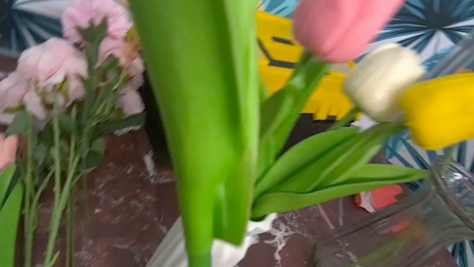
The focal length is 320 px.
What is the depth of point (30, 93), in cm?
37.0
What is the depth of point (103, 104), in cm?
38.2
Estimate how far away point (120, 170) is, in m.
0.43
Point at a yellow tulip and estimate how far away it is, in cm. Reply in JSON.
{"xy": [455, 106], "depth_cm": 16.0}
